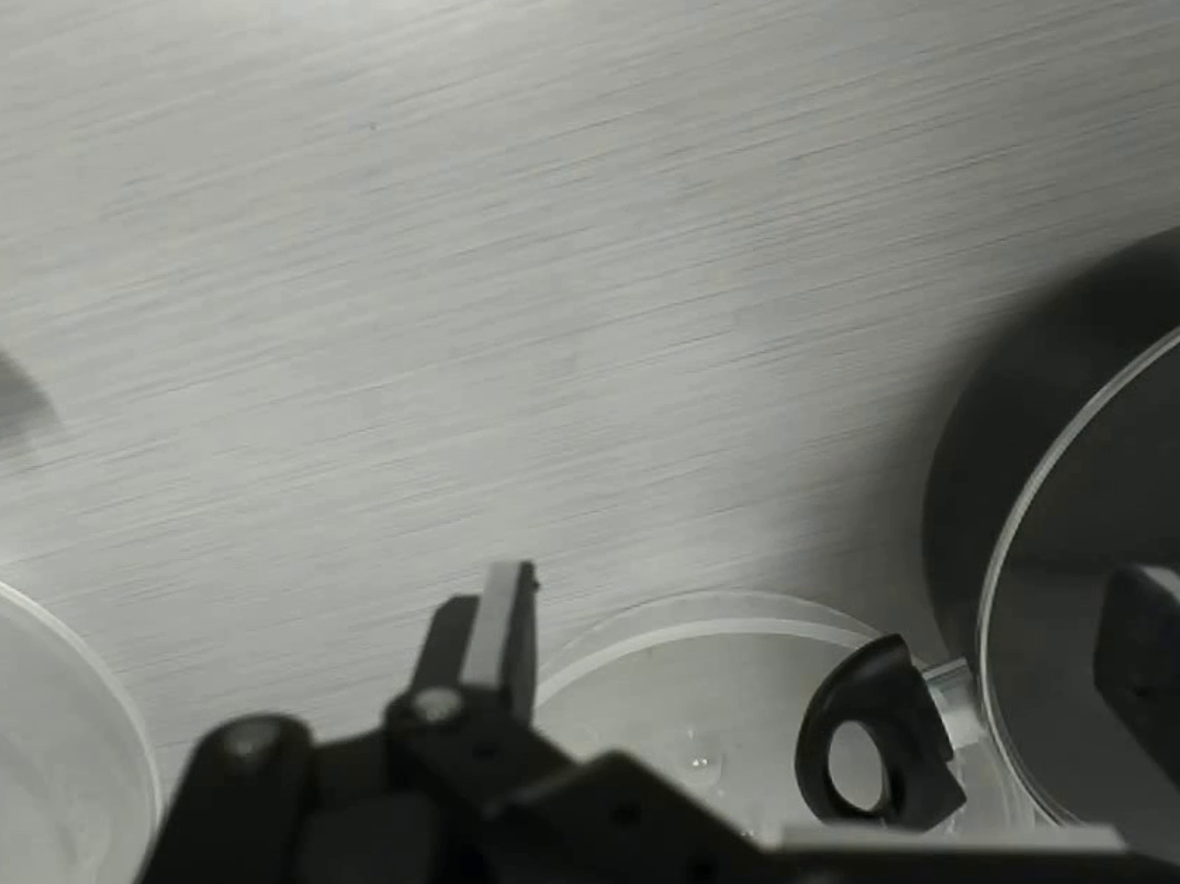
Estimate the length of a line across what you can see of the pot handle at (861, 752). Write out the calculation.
Real span ≈ 5.7 cm
Edges: (797, 783), (940, 716)
Span in the image = √((940 − 797)² + (783 − 716)²) = 158 px
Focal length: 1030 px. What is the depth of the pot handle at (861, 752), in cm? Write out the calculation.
Depth = focal length × real span ÷ span in the image = 1030 × 5.7 ÷ 158 = 37.2 cm
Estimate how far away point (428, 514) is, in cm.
45.0
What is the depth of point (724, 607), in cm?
46.1
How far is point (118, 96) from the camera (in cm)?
38.5
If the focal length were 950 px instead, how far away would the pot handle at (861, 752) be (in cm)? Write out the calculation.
Depth = focal length × real span ÷ span in the image = 950 × 5.7 ÷ 158 = 34.3 cm
